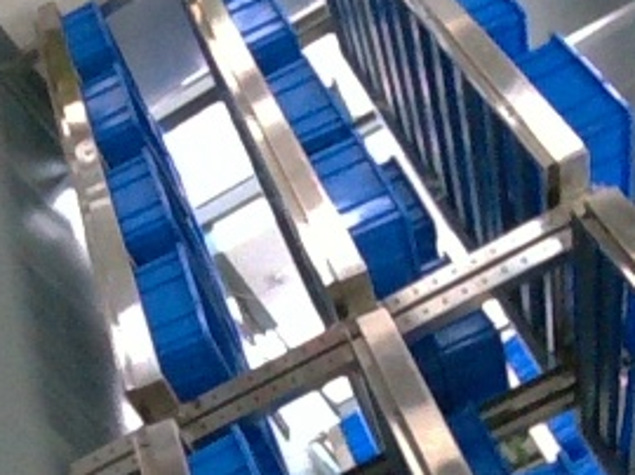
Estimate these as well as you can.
What is the distance between the camera and the spot at pixel (492,266), in m? Digits only.

2.04

What's the 3D distance the spot at pixel (598,196) to the spot at pixel (492,266), in m? Digits only.

0.25

Report the depth value at the spot at pixel (417,288). Give it in m. Digits only.

2.08

How much distance separates the camera from the spot at pixel (633,276), in m? Digits only.

1.81

If I'm looking through this camera, how far away is the spot at pixel (598,196), in m? Digits only.

1.95

